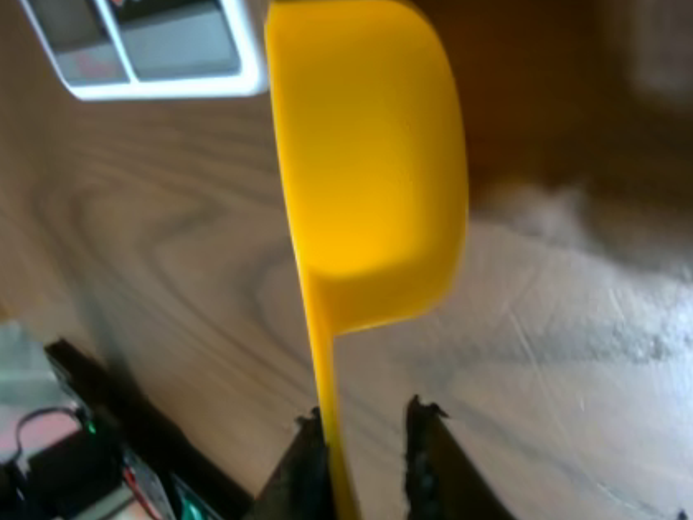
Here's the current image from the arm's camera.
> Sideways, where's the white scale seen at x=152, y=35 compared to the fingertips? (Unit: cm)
left 6.5 cm
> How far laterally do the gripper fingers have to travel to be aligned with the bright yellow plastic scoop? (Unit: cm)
right 0.2 cm
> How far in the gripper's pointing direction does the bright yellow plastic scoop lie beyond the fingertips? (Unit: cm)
2.1 cm
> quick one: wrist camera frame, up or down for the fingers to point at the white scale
up
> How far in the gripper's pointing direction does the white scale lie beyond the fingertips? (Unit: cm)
11.2 cm
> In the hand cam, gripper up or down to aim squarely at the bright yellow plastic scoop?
up
